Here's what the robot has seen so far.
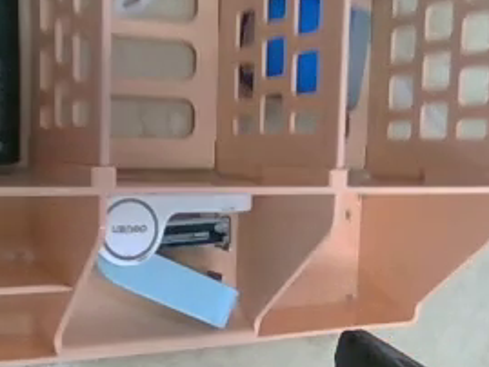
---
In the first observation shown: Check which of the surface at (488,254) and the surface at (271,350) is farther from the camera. surface at (488,254)
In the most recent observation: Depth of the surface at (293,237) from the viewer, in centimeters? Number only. 26.3
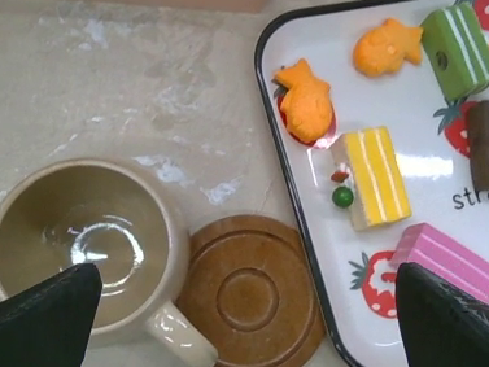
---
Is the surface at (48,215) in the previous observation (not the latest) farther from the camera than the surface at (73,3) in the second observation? No
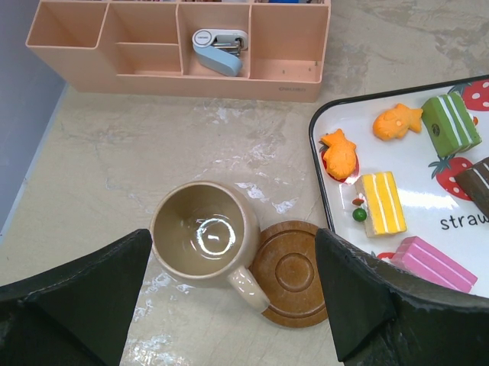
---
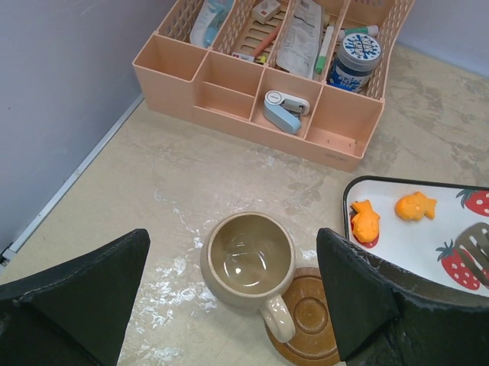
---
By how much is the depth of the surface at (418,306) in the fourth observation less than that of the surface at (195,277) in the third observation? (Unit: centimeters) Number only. 17.7
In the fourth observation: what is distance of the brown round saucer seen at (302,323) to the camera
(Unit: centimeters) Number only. 34.0
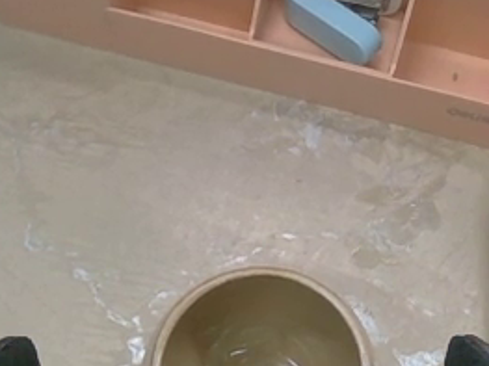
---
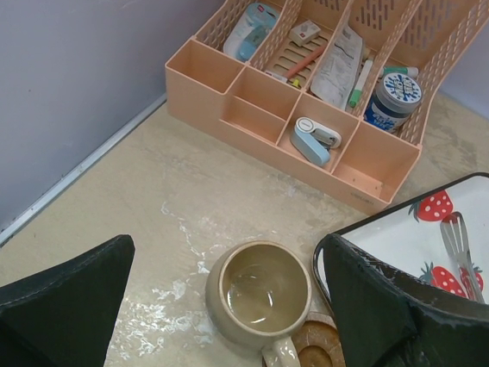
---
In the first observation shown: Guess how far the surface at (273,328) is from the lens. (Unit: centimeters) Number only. 30.1
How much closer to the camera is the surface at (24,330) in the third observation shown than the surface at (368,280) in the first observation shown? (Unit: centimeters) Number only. 28.2
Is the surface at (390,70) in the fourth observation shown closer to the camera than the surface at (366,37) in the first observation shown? No
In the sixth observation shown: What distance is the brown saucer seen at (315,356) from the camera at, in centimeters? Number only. 35.3
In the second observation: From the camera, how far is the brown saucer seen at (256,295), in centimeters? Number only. 32.8
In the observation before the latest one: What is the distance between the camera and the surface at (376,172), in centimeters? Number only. 41.3
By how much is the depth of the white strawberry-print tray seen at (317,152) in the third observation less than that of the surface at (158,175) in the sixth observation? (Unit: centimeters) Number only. 8.9
